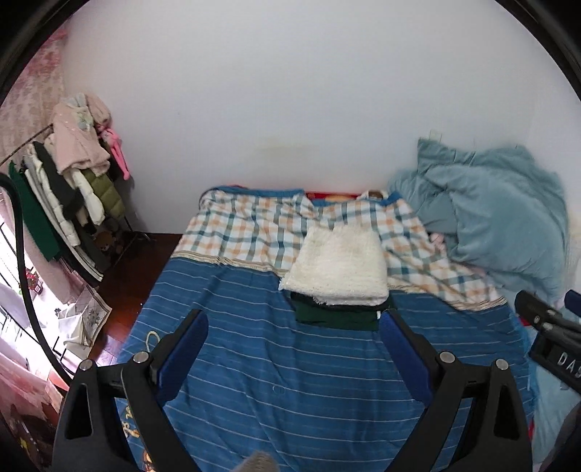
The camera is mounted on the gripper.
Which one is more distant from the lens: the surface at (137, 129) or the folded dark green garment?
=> the surface at (137, 129)
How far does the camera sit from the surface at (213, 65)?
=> 75.8 cm
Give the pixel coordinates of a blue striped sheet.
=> (291, 381)
